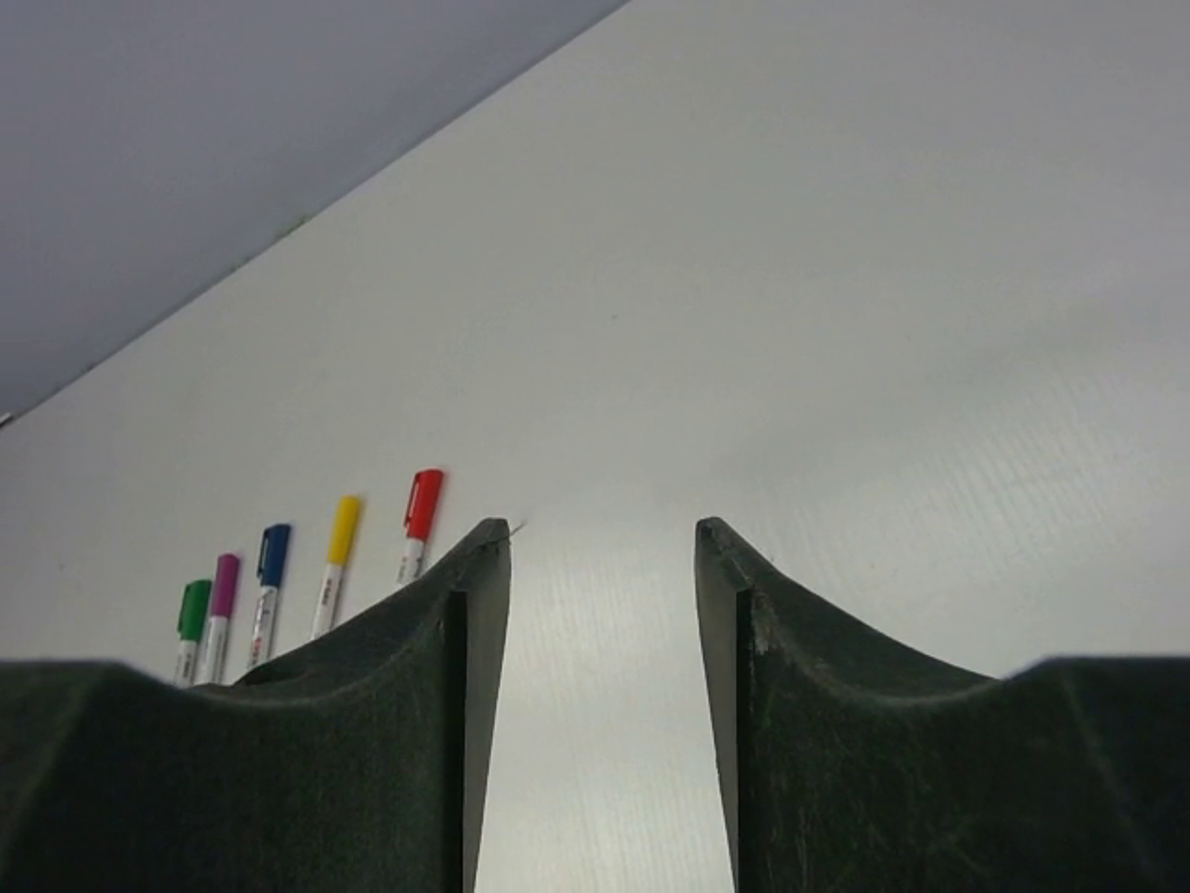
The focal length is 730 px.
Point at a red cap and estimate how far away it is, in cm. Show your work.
Position in the image: (428, 482)
Edges: (413, 538), (431, 470)
Size in the image = √((431 - 413)² + (538 - 470)²) = 70 px
Physical size ≈ 4.0 cm
Depth = focal length · physical size / size in the image = 730 · 4.0 / 70 = 41.7 cm
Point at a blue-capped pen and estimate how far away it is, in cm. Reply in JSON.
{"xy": [274, 544], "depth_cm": 46.3}
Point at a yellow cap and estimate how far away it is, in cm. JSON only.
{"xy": [348, 506], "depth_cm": 44.2}
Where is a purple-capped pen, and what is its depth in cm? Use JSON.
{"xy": [229, 562], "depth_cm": 48.2}
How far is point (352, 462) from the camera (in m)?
0.47
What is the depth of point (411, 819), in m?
0.07
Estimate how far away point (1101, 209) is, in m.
0.29
